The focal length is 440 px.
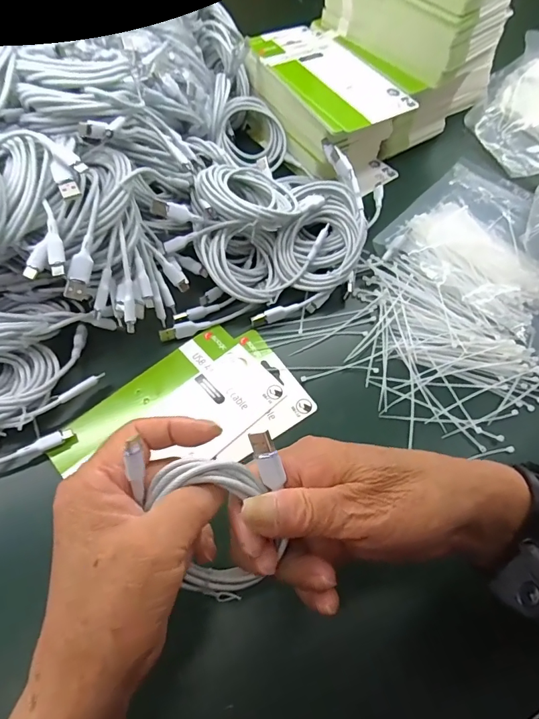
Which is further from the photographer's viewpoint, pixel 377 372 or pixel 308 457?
pixel 377 372

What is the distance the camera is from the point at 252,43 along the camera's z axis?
19.47 inches

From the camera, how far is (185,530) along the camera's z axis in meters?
0.207

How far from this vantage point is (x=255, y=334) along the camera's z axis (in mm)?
405

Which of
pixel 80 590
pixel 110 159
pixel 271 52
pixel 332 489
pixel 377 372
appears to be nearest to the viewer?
pixel 80 590

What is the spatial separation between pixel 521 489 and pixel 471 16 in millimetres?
453

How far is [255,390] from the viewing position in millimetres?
374

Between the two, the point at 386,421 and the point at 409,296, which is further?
the point at 409,296

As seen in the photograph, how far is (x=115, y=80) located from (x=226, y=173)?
0.380ft

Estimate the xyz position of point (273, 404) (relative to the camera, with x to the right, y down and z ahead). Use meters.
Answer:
(0.003, 0.038, 0.370)

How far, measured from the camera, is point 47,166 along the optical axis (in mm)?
304

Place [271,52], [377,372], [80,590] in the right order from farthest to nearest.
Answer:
1. [271,52]
2. [377,372]
3. [80,590]

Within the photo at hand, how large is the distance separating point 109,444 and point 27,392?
0.503 feet

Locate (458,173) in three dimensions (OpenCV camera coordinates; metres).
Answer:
(0.219, -0.216, 0.506)

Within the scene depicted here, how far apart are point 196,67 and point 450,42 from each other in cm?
26.2

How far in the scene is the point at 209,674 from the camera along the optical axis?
0.324 metres

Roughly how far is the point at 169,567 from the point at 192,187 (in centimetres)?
34.2

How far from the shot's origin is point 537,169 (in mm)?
537

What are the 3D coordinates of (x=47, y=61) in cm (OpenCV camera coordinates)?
(-16.6, -22.2, 32.4)

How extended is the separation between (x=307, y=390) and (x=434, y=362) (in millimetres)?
119

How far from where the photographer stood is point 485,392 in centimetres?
38.2

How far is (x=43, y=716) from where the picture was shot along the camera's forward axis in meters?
0.178

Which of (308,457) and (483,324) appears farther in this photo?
(483,324)
